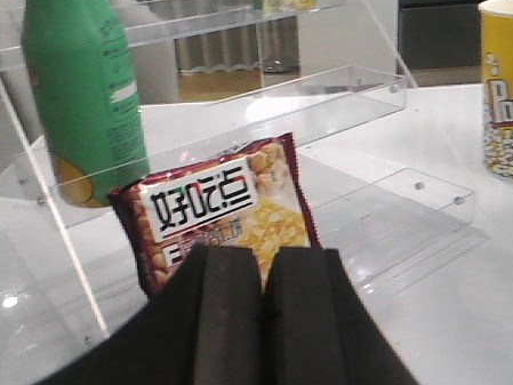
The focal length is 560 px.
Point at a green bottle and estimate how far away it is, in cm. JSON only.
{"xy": [73, 37], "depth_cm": 33.9}
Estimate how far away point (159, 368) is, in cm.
7.3
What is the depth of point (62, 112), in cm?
35.5
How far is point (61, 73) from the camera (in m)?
0.345
